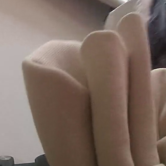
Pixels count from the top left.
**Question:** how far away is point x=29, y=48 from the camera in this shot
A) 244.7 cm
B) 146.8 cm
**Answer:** B

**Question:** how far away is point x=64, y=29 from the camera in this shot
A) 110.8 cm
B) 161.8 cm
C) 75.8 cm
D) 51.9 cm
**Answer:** B

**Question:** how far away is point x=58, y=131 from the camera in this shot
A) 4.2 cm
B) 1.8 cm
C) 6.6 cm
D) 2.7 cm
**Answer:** C

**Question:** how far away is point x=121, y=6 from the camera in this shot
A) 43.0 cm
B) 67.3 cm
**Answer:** B

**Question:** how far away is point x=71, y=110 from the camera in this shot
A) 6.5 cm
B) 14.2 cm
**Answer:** A

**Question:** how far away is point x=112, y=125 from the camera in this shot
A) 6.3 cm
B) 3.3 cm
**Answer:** A

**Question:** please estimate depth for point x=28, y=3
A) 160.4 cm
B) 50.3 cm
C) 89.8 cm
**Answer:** A

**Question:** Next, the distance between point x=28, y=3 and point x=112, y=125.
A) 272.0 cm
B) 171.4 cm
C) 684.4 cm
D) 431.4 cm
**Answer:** B

